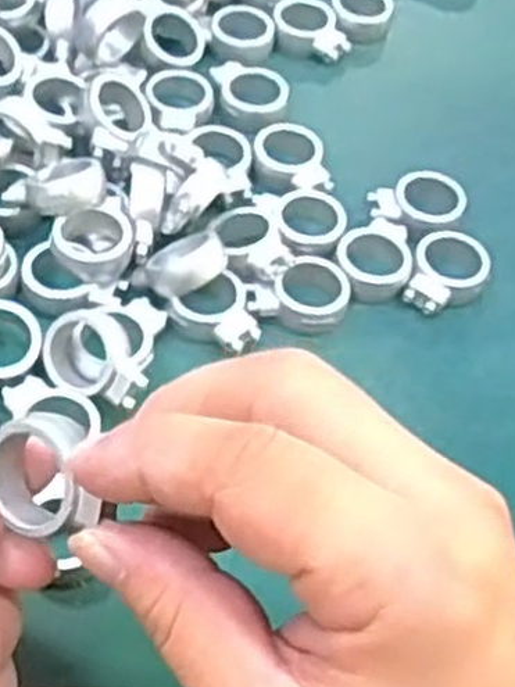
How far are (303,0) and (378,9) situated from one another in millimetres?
31

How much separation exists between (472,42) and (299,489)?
0.324 meters

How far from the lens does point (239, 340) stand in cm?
32.7

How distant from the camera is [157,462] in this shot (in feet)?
0.604

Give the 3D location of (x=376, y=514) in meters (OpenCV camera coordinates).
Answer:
(0.020, 0.029, 0.170)

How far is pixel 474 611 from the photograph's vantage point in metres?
0.167

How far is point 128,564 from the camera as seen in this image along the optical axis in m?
0.194

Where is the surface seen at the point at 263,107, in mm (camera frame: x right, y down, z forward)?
(2, -88, 399)

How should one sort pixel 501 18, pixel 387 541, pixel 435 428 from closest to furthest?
pixel 387 541 < pixel 435 428 < pixel 501 18

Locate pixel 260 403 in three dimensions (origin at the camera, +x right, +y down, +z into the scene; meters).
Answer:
(0.000, 0.011, 0.192)

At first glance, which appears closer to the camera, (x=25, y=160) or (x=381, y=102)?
(x=25, y=160)

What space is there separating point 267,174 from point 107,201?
0.063 metres

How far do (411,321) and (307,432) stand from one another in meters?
0.168

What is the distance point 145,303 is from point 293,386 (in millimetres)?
148

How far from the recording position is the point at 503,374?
1.118 ft

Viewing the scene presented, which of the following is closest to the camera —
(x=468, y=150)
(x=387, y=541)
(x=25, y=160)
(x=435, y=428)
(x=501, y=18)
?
(x=387, y=541)

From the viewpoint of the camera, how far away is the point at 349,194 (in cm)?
37.4

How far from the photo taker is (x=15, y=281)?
32.9 cm

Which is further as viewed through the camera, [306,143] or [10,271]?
[306,143]

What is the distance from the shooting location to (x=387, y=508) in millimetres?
171

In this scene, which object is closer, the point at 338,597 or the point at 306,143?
the point at 338,597

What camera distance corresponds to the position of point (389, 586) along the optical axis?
0.548 ft

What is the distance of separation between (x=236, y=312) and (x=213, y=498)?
160 mm
